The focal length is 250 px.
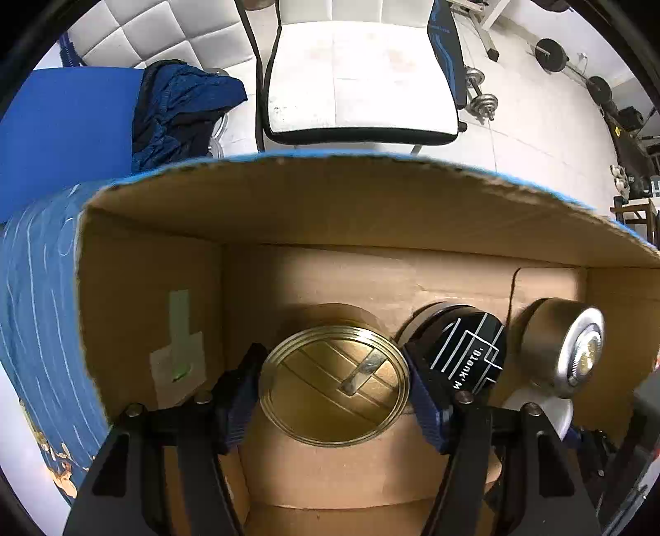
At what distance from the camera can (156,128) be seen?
337 millimetres

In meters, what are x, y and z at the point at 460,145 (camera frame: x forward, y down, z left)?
(0.845, -0.528, -0.517)

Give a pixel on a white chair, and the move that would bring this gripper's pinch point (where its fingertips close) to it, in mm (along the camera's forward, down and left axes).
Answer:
[359, 78], offset (318, -478, -60)

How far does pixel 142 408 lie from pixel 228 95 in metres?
0.52

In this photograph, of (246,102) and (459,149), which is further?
(459,149)

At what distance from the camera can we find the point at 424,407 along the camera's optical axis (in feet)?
0.27

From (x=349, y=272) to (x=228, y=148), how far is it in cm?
41.4

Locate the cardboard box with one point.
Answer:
(330, 206)

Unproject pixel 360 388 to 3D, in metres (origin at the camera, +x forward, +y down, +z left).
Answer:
(0.098, 0.046, -0.011)

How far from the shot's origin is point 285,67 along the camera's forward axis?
42.6cm

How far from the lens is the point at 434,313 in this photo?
149 millimetres

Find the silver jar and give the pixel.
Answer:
[573,351]

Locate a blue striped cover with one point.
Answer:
[37,297]

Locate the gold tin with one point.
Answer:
(335, 386)

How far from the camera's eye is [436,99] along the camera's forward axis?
0.46 m

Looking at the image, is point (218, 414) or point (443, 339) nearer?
point (218, 414)

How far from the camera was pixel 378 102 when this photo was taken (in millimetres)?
458

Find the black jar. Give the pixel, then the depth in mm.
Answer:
(468,357), 135 mm

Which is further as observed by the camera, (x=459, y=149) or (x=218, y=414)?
(x=459, y=149)

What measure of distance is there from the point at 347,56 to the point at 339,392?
2.199 feet

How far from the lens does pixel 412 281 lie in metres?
0.16

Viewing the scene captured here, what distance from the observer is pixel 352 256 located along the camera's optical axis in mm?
154

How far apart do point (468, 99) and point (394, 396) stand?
1241mm
